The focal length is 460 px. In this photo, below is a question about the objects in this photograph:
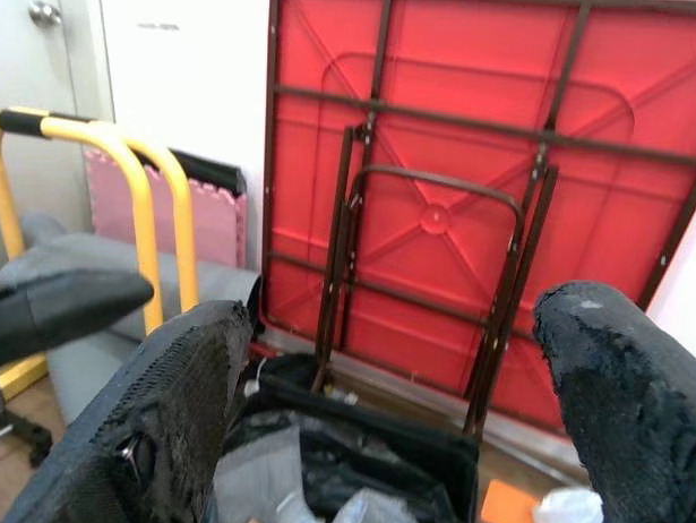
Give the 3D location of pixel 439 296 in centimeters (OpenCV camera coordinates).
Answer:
(20.5, 7.7, 103.0)

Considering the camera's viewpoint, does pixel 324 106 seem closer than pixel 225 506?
No

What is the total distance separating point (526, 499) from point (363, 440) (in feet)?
1.545

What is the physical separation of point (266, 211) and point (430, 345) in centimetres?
51.4

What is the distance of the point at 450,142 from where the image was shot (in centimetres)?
90.5

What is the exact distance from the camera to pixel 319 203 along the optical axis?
1079 millimetres

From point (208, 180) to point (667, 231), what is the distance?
102.9cm

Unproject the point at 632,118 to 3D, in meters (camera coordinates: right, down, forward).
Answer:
(0.481, -0.242, 0.774)

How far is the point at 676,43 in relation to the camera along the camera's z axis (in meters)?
0.717

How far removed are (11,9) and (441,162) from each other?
1179 mm

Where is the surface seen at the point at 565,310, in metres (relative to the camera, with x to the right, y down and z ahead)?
(0.041, 0.009, 0.087)

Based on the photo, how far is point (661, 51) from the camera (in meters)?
0.727

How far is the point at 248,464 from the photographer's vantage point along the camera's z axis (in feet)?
2.589

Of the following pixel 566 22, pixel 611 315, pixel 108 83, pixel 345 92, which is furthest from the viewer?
pixel 108 83

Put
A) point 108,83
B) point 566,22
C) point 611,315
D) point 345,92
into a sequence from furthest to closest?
point 108,83
point 345,92
point 566,22
point 611,315

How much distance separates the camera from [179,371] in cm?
7.1

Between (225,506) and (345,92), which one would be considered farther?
(345,92)

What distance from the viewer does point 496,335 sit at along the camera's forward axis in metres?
0.952

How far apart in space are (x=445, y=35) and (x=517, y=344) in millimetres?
645

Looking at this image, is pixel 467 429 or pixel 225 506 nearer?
pixel 225 506

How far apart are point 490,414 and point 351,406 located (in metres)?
0.400

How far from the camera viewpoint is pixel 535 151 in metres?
0.848

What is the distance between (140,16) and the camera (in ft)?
3.839
